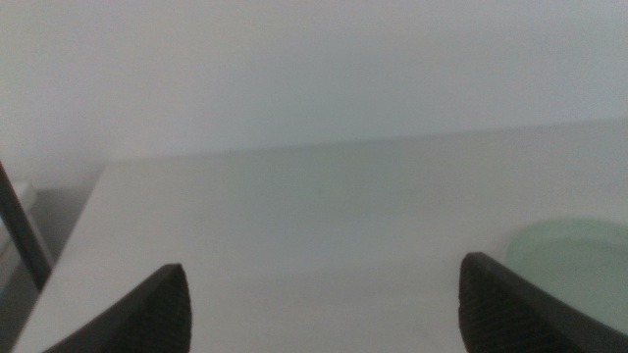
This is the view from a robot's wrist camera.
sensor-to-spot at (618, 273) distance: 0.42m
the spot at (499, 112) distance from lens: 0.65m
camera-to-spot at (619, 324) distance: 0.37m
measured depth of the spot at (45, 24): 0.53m
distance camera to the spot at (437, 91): 0.62m
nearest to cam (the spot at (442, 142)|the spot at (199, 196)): the spot at (199, 196)
